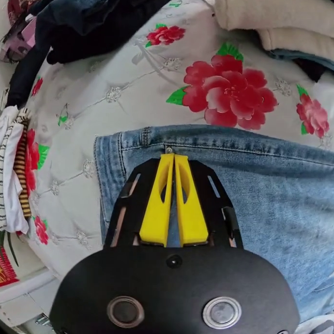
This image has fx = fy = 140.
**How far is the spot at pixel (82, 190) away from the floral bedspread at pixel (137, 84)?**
Looks like 20.2 centimetres.

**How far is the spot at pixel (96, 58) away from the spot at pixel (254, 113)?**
Looks like 33.9 centimetres.

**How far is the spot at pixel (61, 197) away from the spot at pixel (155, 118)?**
Looks like 23.9 centimetres.

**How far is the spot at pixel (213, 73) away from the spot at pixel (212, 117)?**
Looks like 7.4 centimetres.

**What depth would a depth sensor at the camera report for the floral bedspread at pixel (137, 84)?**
It's roughly 19.5 centimetres from the lens.

